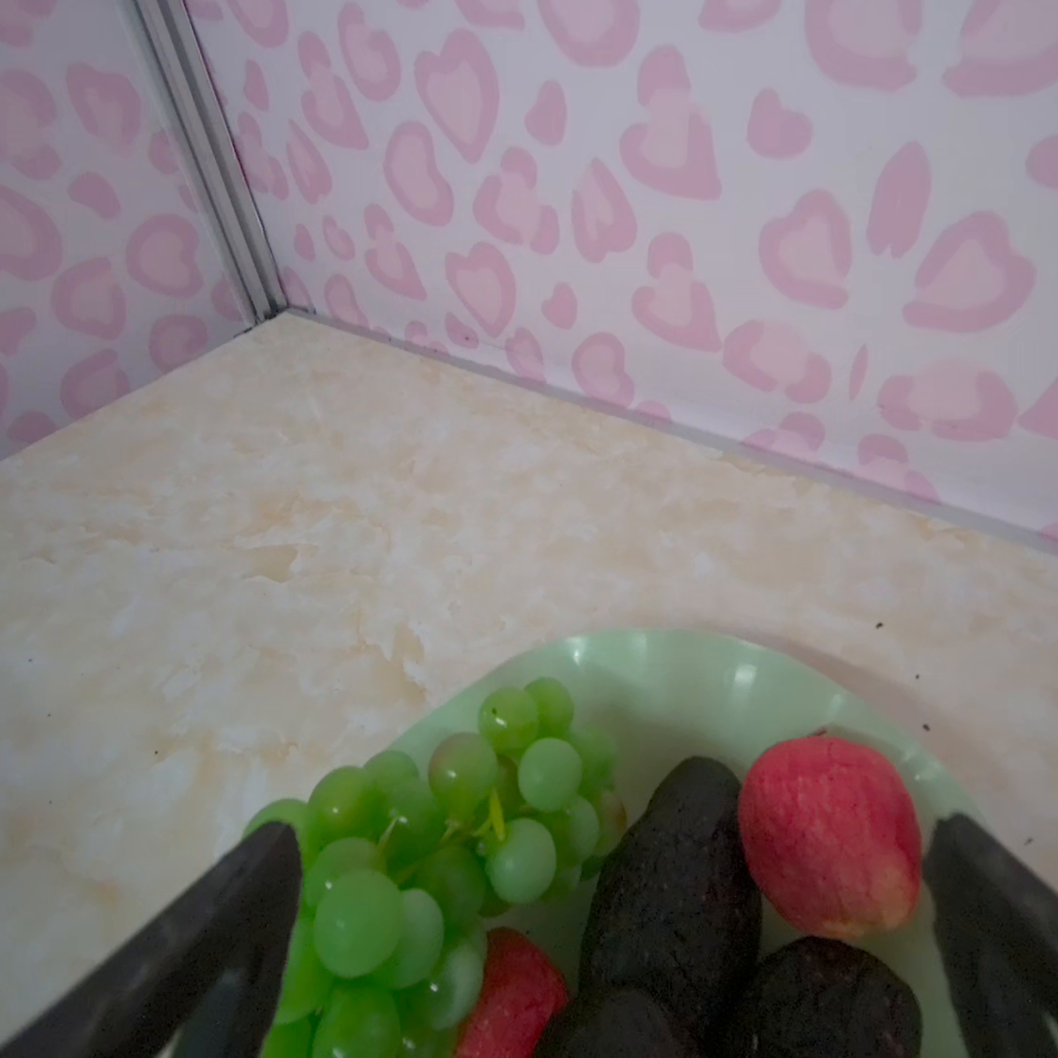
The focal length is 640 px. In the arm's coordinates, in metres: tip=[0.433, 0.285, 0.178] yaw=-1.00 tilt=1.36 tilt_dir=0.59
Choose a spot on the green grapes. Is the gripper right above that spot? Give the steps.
Green grapes: pixel (430, 856)
Going straight down, the gripper lands at: (620, 1038)
Offset right in the image ~ -0.047 m
Offset up in the image ~ 0.032 m
Image right, in the arm's axes = (cos(yaw), sin(yaw)) = (cos(-1.00), sin(-1.00)) = (0.540, -0.841)
Image up, in the arm's axes = (-sin(yaw), cos(yaw)) = (0.841, 0.540)
Move = offset right * image right + offset up * image up = -0.047 * (0.540, -0.841) + 0.032 * (0.841, 0.540) = (0.002, 0.057) m
New position = tip + move = (0.433, 0.285) + (0.002, 0.057) = (0.435, 0.342) m
Distance to move = sqrt(0.002**2 + 0.057**2) = 0.057 m
Lined up (within 0.02 m)? 0.057 >= 0.02, so no
